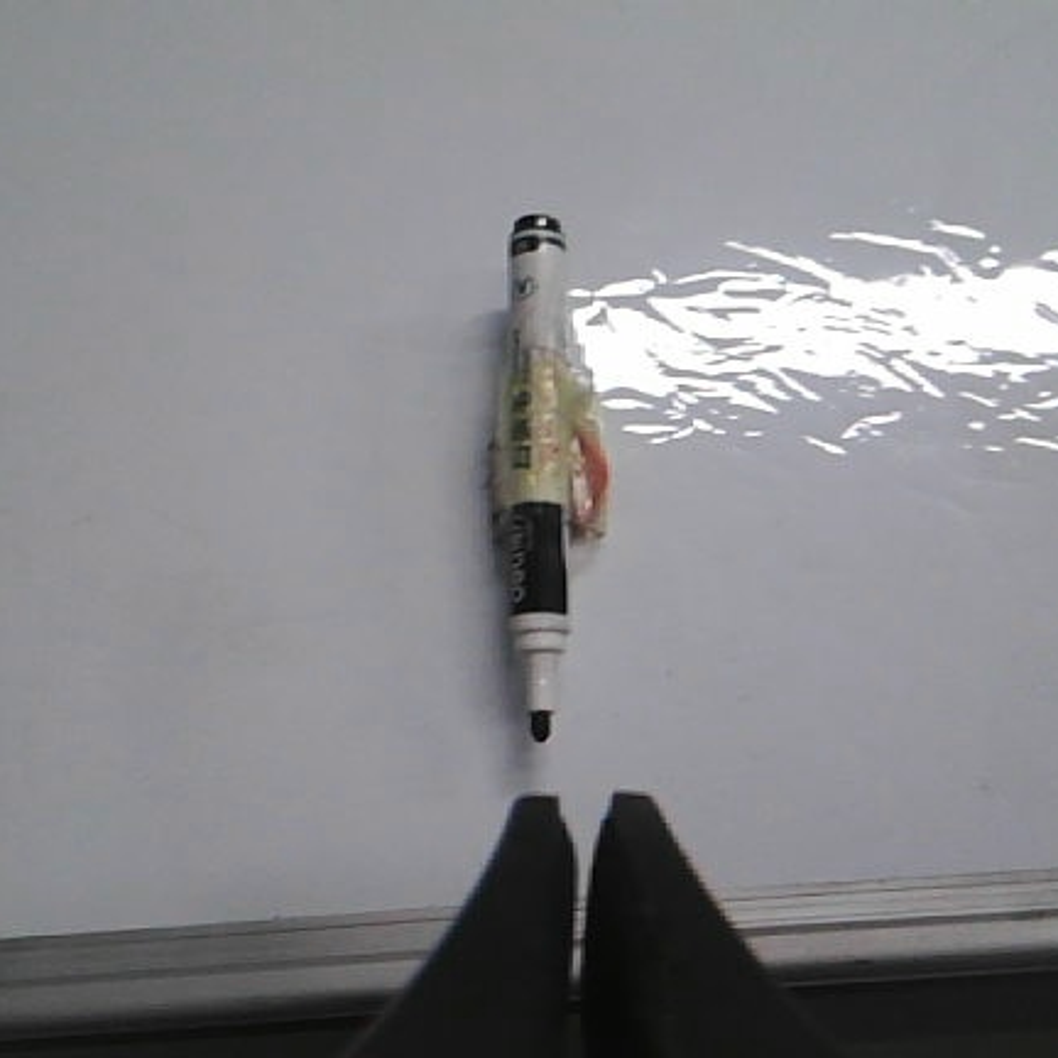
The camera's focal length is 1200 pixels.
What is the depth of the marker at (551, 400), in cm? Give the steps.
Real size ~ 12.9 cm
Endpoints: (551, 216), (551, 721)
Apparent size = 721 - 216 = 505 px
Distance = focal length * real size / apparent size = 1200 * 12.9 / 505 = 30.7 cm
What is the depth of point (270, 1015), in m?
0.271
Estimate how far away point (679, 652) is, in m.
0.306
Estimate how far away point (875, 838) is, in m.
0.293
